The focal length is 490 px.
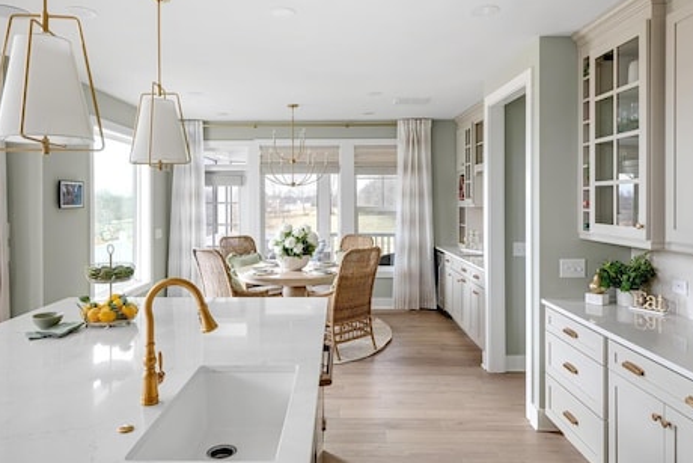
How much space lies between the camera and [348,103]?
17.8ft

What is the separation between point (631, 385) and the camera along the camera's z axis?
2.33 m

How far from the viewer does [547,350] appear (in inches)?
128

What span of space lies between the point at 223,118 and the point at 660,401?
557 cm

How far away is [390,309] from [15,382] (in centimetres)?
533

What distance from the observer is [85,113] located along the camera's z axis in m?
1.35

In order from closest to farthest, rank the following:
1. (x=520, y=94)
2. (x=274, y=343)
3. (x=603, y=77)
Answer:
1. (x=274, y=343)
2. (x=603, y=77)
3. (x=520, y=94)

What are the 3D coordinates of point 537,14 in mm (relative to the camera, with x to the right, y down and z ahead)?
(1094, -1252, 2798)

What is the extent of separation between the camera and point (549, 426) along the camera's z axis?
3.34 metres

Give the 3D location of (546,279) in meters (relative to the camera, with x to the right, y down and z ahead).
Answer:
(1.31, 0.31, 3.28)

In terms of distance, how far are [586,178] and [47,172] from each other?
13.1ft

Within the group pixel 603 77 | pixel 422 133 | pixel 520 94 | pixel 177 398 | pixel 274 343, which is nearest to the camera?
pixel 177 398

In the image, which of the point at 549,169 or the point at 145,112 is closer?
the point at 145,112

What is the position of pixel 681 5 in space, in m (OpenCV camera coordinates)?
(1.62, -1.09, 2.37)

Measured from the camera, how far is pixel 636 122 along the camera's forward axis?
104 inches

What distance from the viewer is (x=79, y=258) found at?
4.33m

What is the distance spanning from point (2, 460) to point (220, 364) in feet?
2.47

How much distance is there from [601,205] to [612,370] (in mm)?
1015

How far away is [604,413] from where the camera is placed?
2.59 metres

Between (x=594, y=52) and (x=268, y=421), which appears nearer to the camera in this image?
(x=268, y=421)

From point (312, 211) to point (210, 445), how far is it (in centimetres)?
518

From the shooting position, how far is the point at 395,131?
6.71m

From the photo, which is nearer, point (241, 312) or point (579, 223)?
point (241, 312)
